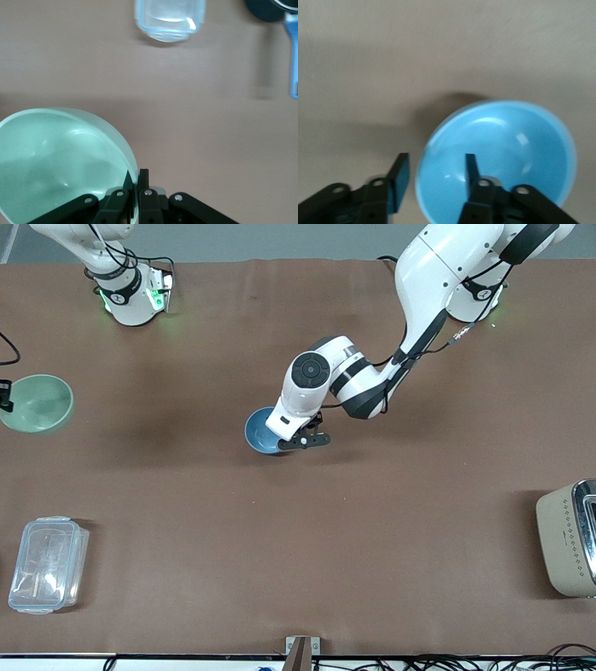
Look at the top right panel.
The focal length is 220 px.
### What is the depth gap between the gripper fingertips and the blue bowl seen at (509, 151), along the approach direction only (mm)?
43 mm

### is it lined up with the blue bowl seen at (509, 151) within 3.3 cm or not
no

